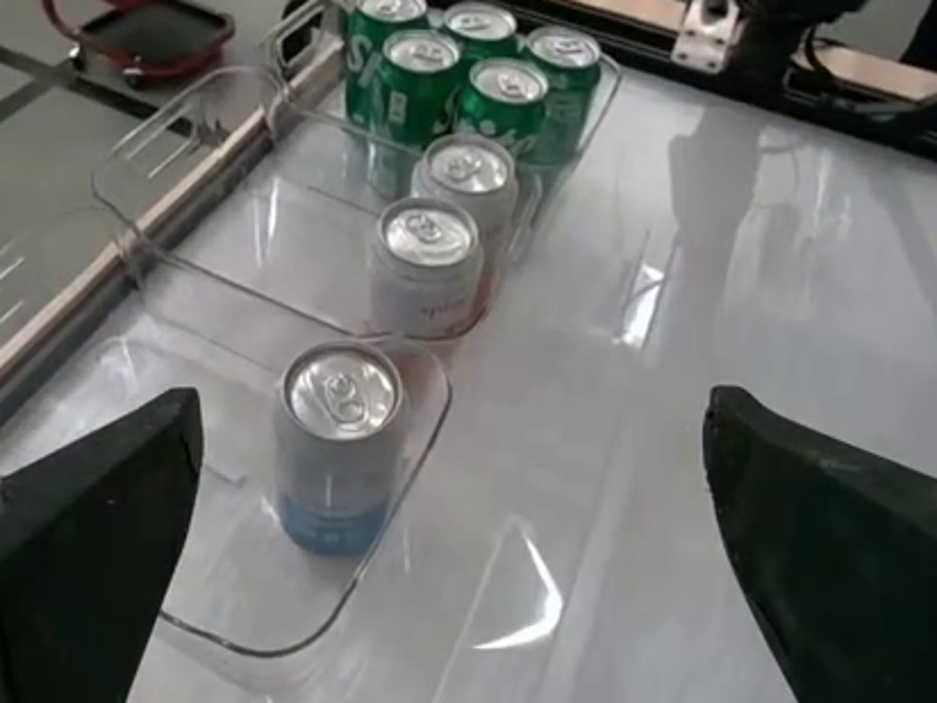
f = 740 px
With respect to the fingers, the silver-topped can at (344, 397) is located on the left.
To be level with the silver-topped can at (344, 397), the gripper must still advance 21 centimeters.
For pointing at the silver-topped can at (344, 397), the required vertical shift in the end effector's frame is down.
